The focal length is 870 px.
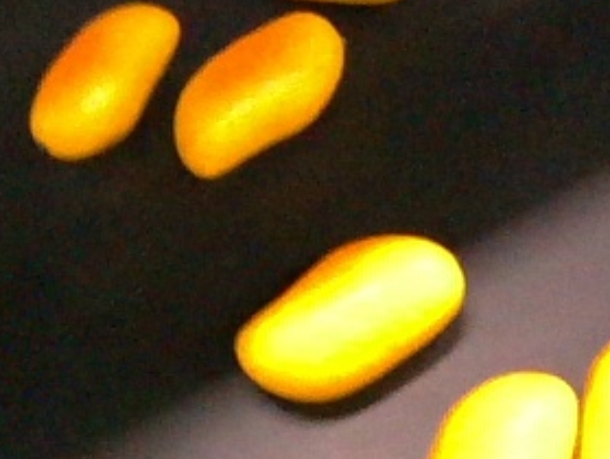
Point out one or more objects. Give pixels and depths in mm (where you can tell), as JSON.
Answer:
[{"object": "dark shelf", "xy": [114, 429]}, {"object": "mango", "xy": [348, 315], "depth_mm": 390}]

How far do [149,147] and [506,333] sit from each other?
0.233 metres

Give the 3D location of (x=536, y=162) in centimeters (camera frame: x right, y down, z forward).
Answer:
(12.1, -3.4, 46.5)

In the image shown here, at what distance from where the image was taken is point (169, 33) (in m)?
0.533

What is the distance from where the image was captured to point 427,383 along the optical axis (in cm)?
40.0

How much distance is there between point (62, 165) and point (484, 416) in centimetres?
29.7

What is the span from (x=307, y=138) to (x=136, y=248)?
0.113 metres

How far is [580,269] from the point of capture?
0.423 meters

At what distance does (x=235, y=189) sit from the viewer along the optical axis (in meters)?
0.487

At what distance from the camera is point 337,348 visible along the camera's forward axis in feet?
1.271

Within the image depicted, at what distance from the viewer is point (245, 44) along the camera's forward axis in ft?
1.630

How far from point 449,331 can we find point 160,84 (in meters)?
0.238

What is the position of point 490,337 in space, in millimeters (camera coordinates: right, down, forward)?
(87, 51, 408)

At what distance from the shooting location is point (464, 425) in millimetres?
353

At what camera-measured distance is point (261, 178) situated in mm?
487
